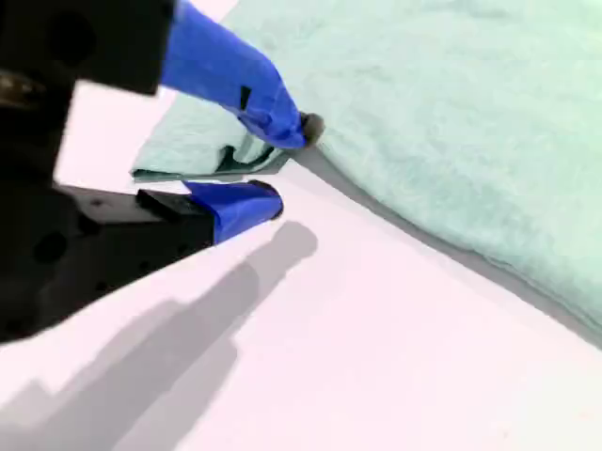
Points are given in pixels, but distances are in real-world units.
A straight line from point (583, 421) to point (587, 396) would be 0.005m long.
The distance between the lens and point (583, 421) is 0.068m.
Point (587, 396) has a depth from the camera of 0.071m.
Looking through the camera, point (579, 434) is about 0.068m away.
